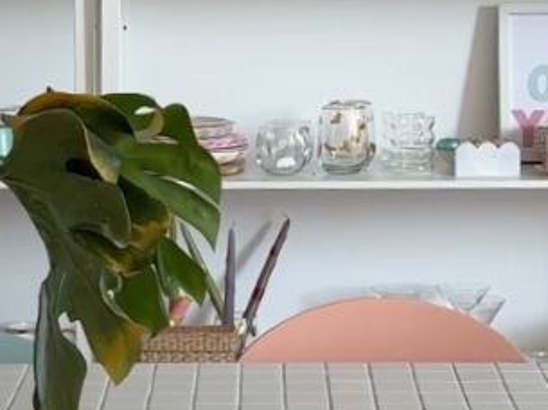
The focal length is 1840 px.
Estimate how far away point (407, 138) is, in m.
3.29
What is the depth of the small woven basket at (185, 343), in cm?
306.4
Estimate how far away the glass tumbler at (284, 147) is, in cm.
321.7
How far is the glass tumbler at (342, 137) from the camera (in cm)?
322.5
